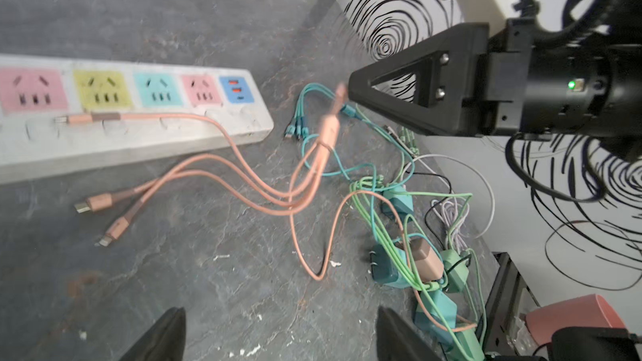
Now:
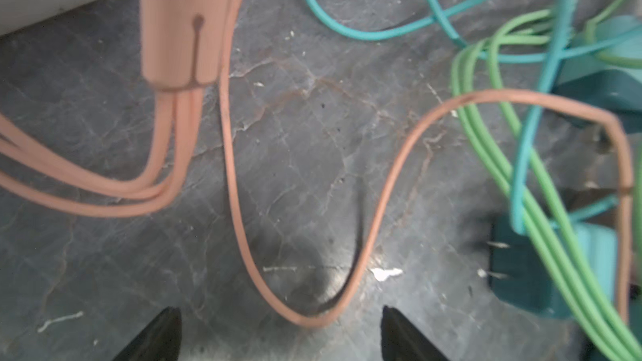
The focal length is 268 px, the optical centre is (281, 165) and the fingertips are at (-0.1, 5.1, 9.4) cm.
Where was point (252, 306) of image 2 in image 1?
[288, 267]
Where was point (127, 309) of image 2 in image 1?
[245, 257]
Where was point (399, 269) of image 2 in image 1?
[339, 263]
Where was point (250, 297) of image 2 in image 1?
[288, 263]
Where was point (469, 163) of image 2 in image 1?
[358, 226]
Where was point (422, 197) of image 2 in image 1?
[344, 236]
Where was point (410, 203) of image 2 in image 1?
[340, 237]
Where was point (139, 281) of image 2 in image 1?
[249, 246]
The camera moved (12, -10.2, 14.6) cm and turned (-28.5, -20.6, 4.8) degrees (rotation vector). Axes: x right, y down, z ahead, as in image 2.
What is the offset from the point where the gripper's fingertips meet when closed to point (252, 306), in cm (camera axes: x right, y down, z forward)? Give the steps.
Same point in image 1: (288, 267)
Lens distortion: small
Without the rotation = (288, 267) rotated by (28.5, 20.6, -4.8) degrees = (391, 125)
Shift in y = 125 - 306 = -181 px
Pixels from centre = 125 - 165 = -40 px
Depth = (focal length * move down - pixels from centre * move ahead) / shift = (268 * (-10.2) - (-40) * 14.6) / (-181) = (-2733.6 - (-584)) / (-181) = -2149.6 / (-181) = 11.9 cm
Right of the camera ≈ -1.3 cm
Down from the camera ≈ 5.8 cm
From the fingertips = (right, down, depth) - fingertips = (-1.3, 5.8, 11.9) - (-0.1, 5.1, 9.4) = (-1.2, 0.7, 2.5) cm
Would the fingertips close on that exact spot? no
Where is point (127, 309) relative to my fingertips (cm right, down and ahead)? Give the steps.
Same point in image 1: (245, 257)
Lens distortion: small
Without the rotation = (245, 257) rotated by (28.5, 20.6, -4.8) degrees = (346, 117)
Shift in x = 346 - 127 = 219 px
Pixels from centre = 346 - 281 = 65 px
Depth = (focal length * move right - pixels from centre * move ahead) / shift = (268 * 12 - 65 * 14.6) / 219 = (3216 - 949) / 219 = 2267 / 219 = 10.4 cm
Right of the camera ≈ -6.0 cm
Down from the camera ≈ 5.2 cm
From the fingertips = (right, down, depth) - fingertips = (-6.0, 5.2, 10.4) - (-0.1, 5.1, 9.4) = (-5.9, 0.1, 1.0) cm
Would the fingertips close on that exact spot? no
